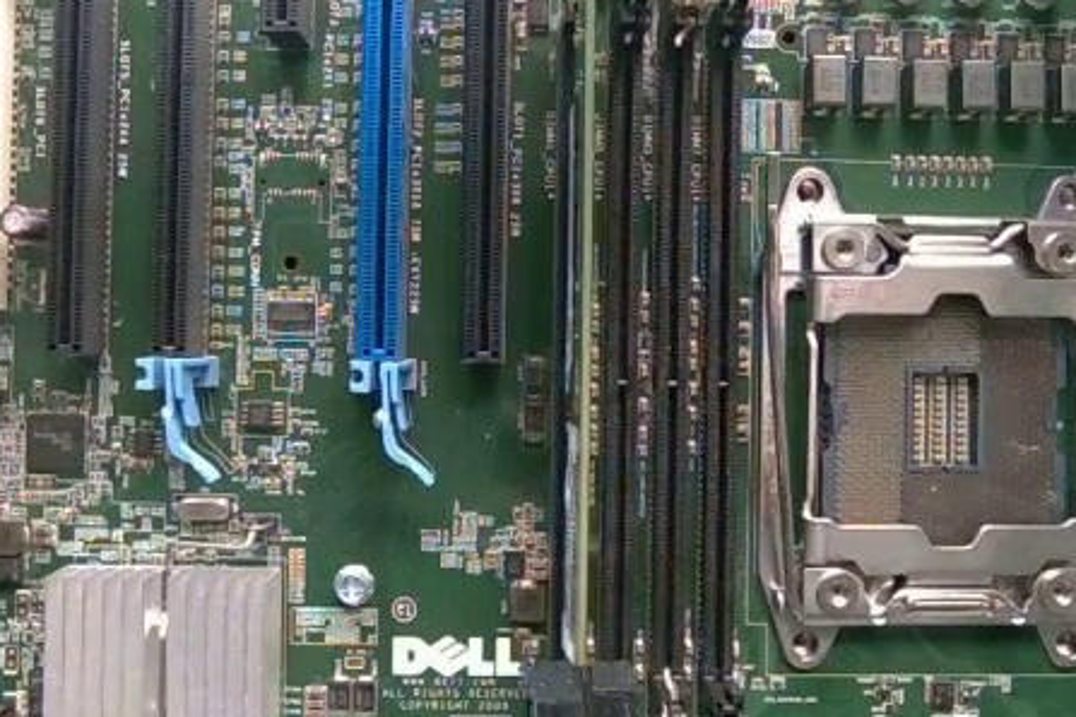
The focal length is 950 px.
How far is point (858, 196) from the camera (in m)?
0.20
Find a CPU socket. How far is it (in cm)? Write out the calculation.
Location: (930, 405)
Opposite edges: (936, 216), (939, 623)
Size in the image = √((939 - 936)² + (623 - 216)²) = 407 px
Physical size ≈ 8.4 cm
Depth = focal length × physical size / size in the image = 950 × 8.4 / 407 = 19.6 cm
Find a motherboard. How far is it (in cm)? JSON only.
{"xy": [667, 217], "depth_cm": 19.6}
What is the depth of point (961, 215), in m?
0.20
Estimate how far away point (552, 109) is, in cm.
19.8
